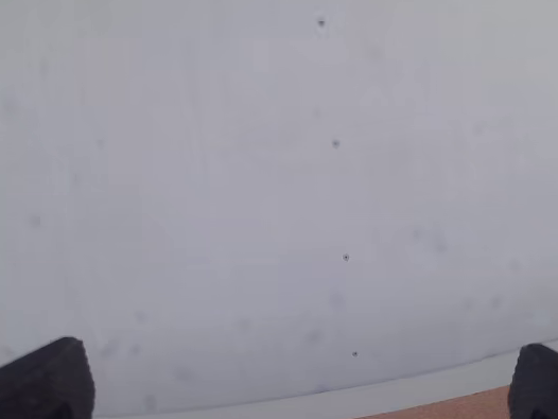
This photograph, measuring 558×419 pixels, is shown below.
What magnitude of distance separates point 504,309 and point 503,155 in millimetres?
234

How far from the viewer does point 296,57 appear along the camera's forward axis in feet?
2.191

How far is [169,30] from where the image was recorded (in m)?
0.646

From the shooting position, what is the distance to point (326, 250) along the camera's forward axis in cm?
74.8

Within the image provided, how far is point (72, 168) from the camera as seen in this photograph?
689 mm

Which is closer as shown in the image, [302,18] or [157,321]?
[302,18]

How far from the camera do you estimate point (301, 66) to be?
0.672 m

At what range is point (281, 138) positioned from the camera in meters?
0.698

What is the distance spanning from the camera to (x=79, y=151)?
68.3 centimetres

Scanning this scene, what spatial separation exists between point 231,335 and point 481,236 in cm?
36.5

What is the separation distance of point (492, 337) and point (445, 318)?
0.094 metres

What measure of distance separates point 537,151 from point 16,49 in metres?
0.697

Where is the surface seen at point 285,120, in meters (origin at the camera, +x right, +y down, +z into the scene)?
(0.008, -0.106, 0.691)

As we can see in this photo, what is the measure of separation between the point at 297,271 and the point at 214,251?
0.109 m

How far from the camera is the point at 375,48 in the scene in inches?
26.38

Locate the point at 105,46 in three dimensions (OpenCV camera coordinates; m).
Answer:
(-0.208, -0.196, 0.645)

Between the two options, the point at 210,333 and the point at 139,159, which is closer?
the point at 139,159

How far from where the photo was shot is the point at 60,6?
623mm

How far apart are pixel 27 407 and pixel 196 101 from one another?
62.5cm

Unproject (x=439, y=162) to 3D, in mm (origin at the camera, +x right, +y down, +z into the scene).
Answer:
(203, -60, 721)

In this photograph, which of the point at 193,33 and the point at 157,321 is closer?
the point at 193,33
